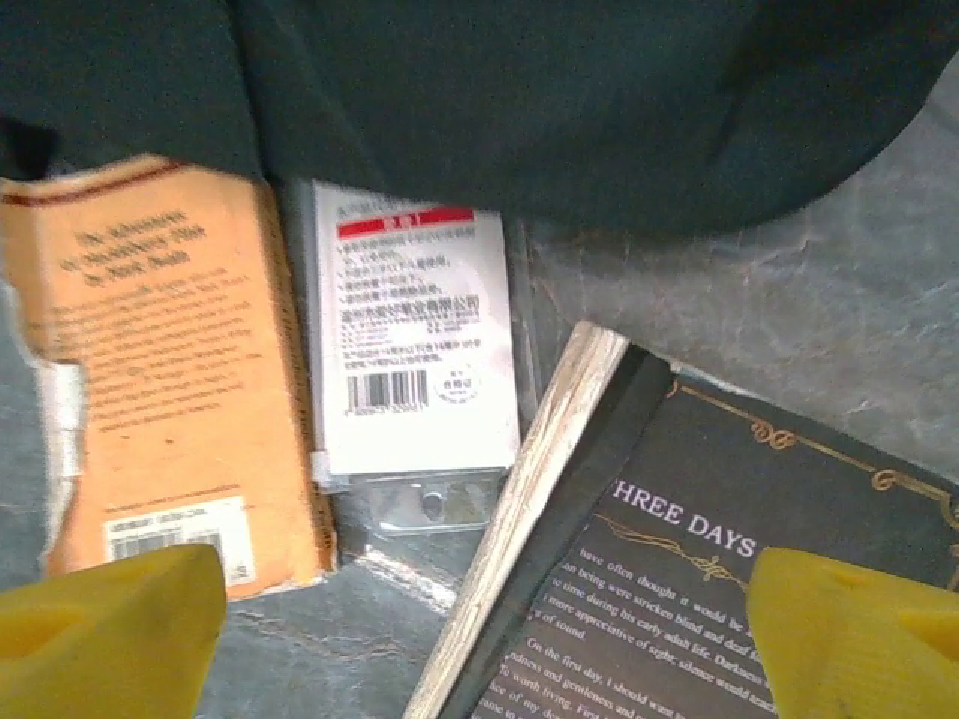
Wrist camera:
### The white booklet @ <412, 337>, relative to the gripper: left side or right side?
Left.

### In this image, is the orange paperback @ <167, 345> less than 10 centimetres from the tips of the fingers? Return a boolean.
False

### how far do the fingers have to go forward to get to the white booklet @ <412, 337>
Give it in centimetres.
12.8 centimetres.

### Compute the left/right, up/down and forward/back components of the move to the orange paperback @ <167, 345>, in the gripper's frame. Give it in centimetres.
Left by 12.3 centimetres, down by 2.2 centimetres and forward by 13.5 centimetres.

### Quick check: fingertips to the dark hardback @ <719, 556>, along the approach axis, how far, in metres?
0.074 metres.

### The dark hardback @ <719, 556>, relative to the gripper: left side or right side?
Right.

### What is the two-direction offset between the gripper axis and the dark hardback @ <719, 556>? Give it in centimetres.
Right by 7.6 centimetres and down by 7.0 centimetres.

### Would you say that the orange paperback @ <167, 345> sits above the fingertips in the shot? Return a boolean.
True.

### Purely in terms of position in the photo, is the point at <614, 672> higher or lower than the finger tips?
Lower.

